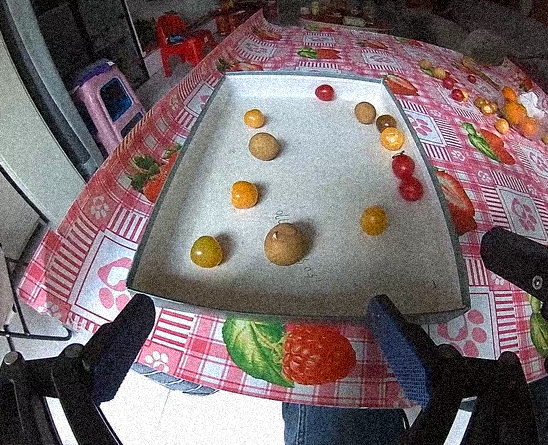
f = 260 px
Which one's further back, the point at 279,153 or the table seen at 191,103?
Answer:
table seen at 191,103
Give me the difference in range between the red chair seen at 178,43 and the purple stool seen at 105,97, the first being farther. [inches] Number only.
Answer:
19.2
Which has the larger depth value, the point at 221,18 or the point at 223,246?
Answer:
point at 221,18
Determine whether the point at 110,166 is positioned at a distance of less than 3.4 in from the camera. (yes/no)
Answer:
No.
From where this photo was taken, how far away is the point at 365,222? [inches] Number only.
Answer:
6.9
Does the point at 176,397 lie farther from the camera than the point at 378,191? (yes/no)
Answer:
Yes.
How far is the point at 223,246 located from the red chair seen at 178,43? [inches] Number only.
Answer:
80.3
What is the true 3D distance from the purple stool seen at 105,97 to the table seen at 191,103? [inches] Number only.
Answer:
47.2
